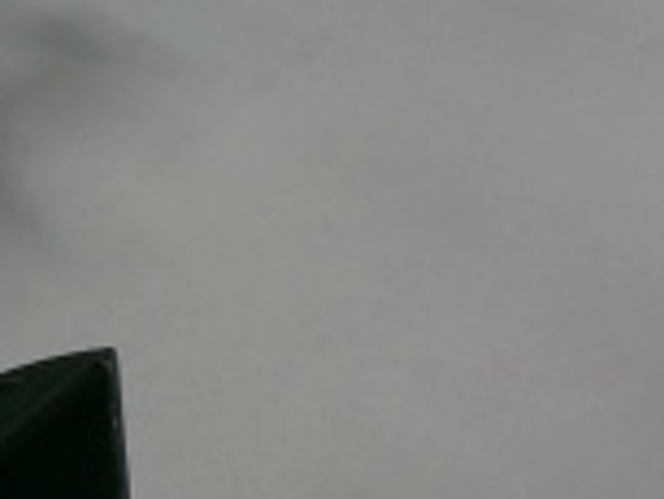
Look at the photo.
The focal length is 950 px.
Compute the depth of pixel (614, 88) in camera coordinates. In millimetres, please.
260 millimetres
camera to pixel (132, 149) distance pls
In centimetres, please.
34 centimetres
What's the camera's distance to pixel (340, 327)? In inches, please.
9 inches
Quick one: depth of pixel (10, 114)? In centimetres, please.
39 centimetres
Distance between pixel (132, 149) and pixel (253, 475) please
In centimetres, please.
15 centimetres
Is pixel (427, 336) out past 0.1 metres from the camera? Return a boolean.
true
